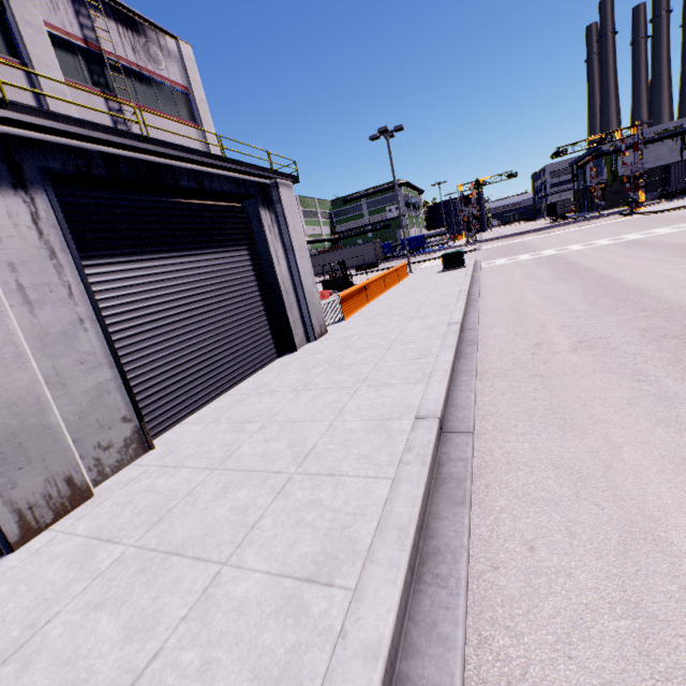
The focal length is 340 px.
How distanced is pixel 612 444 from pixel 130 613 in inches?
193

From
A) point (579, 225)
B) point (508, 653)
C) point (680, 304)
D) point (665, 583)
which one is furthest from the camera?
point (579, 225)

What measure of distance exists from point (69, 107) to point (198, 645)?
17246 mm

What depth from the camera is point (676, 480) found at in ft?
10.2

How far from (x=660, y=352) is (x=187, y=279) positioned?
8.67 meters

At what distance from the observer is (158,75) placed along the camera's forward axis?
16.6 meters

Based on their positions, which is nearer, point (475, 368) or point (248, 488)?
point (248, 488)

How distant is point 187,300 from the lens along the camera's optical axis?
279 inches

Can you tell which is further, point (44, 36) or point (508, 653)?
point (44, 36)

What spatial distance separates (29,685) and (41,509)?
2302 millimetres

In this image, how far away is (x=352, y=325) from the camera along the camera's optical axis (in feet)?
39.4

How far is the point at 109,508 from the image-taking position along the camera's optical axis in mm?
4289

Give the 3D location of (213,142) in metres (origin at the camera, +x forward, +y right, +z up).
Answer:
(19.30, -7.27, 11.31)

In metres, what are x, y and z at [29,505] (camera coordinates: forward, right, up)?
(4.03, -3.68, -1.91)

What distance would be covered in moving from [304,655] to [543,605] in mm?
1658

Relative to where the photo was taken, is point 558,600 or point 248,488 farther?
point 248,488

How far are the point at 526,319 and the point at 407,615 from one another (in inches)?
321

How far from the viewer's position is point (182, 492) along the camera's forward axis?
4.27m

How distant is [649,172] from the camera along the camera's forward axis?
54.8 m

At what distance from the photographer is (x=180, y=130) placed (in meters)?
17.5

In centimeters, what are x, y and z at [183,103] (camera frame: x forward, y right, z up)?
(1803, -837, 1259)

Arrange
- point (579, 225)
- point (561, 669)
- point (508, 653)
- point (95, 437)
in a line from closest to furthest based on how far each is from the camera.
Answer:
point (561, 669)
point (508, 653)
point (95, 437)
point (579, 225)

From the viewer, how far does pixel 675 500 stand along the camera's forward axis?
2936 mm
